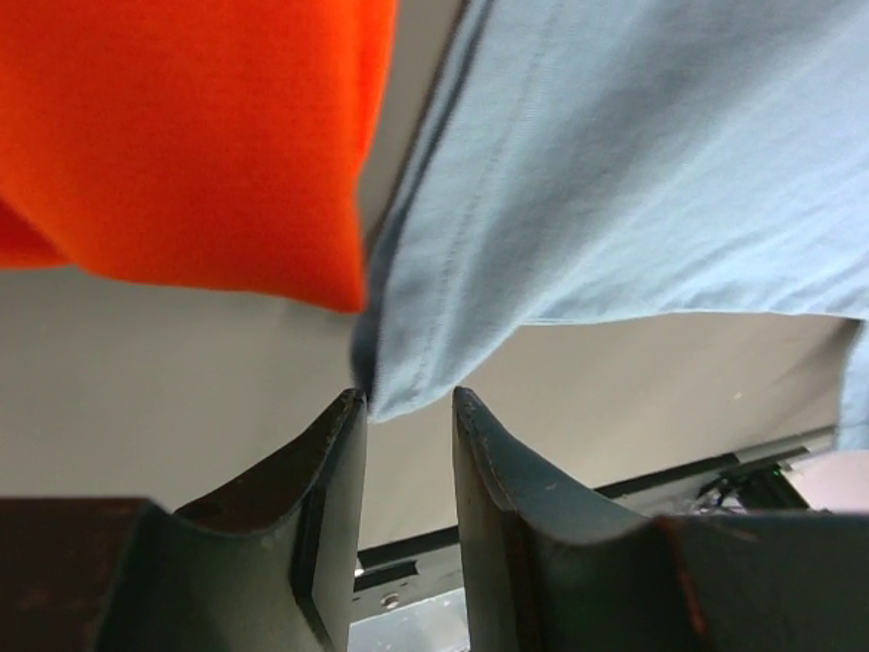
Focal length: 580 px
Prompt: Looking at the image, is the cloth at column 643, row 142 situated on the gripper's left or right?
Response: right

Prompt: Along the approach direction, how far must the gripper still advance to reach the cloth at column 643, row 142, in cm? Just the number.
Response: 4.9

